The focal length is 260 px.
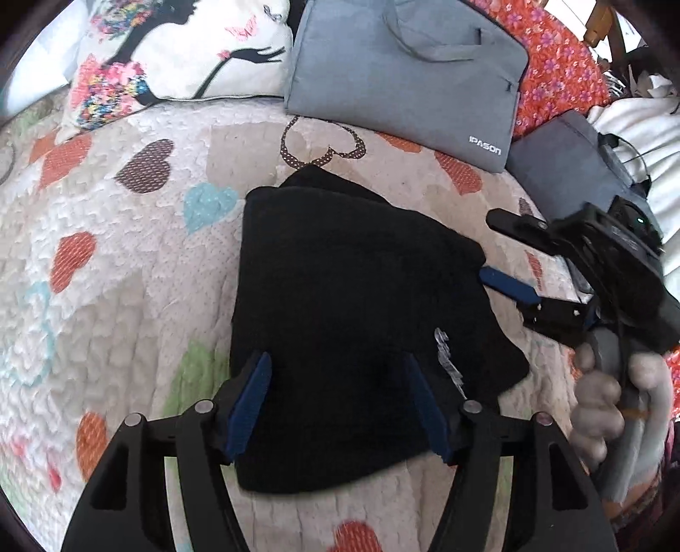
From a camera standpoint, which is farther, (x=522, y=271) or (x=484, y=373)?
(x=522, y=271)

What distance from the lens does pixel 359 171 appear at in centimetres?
25.9

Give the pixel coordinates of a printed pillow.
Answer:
(170, 55)

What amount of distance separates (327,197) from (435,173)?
216mm

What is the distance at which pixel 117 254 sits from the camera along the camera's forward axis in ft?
0.521

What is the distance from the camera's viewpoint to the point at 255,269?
0.459 ft

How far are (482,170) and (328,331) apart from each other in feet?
1.317

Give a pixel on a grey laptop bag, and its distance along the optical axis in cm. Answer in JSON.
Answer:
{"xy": [404, 72], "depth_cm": 25.5}

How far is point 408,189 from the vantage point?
26.8cm

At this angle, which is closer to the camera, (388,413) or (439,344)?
(388,413)

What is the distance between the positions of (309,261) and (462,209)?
23.9 centimetres

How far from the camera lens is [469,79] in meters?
0.266

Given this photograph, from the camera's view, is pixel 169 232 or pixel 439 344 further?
pixel 169 232

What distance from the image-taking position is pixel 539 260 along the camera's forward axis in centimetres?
31.5

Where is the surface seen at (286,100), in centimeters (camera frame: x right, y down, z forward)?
(-6.5, -23.4, 26.4)

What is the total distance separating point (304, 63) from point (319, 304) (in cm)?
30.2

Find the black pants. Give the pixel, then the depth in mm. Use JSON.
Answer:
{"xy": [353, 306], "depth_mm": 134}

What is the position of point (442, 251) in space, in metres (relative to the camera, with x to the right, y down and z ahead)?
(0.069, -0.023, 0.163)

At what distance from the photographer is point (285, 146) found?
0.826 feet

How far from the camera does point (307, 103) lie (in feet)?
0.882

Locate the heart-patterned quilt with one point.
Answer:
(106, 263)
